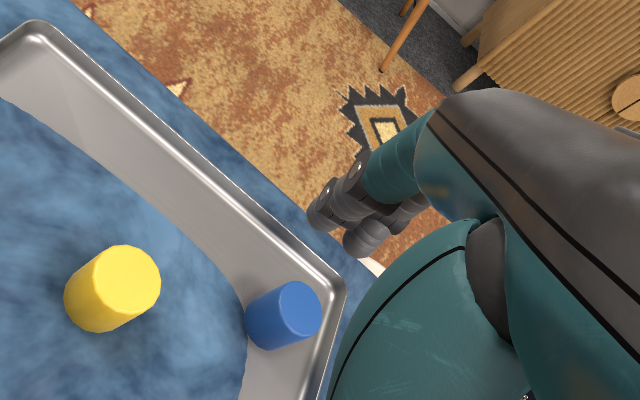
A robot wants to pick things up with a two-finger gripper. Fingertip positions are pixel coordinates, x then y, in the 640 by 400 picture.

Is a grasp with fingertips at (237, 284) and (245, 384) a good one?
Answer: No

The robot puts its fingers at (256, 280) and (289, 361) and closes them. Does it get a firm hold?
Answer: Yes

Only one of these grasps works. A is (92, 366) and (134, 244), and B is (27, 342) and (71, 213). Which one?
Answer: A

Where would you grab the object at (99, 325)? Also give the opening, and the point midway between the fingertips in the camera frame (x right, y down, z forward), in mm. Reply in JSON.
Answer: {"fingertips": [[71, 250], [134, 339]], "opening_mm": 62, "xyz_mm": [-123, 54, 330]}

